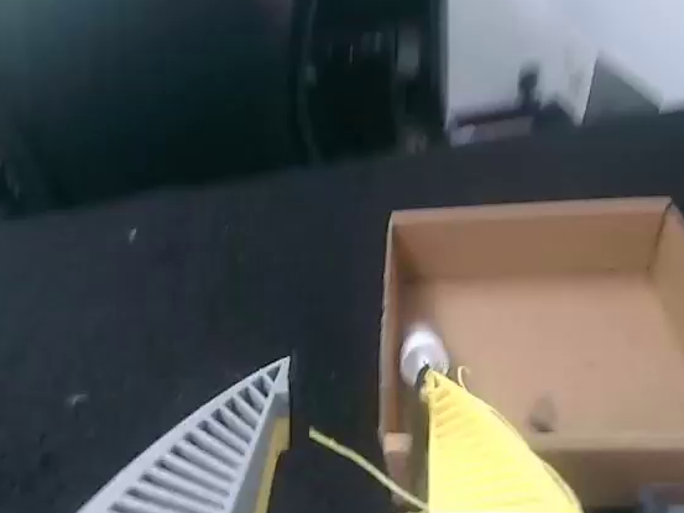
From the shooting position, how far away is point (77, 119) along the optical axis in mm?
720

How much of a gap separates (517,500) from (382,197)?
359 millimetres

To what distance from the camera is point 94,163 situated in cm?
76.4

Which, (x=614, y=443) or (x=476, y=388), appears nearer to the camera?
(x=614, y=443)

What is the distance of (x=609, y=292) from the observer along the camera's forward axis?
32.6 cm

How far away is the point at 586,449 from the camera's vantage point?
20.8 cm

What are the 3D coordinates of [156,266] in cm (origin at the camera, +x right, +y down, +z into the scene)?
(-13.3, 0.7, 40.7)

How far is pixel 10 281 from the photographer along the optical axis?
1.380ft

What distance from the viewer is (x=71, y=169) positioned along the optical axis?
0.766 metres

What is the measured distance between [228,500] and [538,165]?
1.330 feet

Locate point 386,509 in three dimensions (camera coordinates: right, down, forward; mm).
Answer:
(20, 113, 251)

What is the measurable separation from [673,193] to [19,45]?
0.687 m

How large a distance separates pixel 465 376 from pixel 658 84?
0.923 m

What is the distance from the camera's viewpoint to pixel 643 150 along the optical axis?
17.06 inches

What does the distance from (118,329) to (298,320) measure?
119 mm

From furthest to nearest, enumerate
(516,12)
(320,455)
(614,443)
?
(516,12)
(320,455)
(614,443)

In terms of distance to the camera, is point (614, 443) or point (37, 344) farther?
point (37, 344)

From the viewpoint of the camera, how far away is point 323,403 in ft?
0.975

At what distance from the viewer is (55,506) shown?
27.5cm

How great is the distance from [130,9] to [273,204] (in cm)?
36.3

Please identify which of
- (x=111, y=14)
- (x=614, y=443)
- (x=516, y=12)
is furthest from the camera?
(x=516, y=12)

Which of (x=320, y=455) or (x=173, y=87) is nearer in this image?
(x=320, y=455)

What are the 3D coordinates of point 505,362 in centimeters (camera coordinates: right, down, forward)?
(8.7, 5.7, 30.0)
